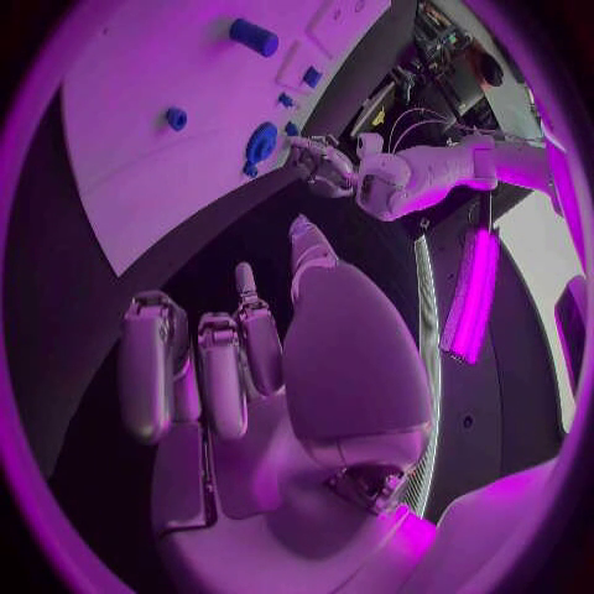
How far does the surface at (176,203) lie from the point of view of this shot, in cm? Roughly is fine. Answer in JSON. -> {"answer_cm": 16}
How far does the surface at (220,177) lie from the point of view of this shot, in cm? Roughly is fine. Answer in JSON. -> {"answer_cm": 21}
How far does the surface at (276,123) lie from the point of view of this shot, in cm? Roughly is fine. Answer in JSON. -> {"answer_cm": 22}
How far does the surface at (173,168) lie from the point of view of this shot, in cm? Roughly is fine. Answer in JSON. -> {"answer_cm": 13}
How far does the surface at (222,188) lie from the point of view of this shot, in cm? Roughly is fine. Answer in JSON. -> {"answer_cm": 23}
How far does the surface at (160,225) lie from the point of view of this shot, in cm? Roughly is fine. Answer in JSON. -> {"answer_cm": 16}
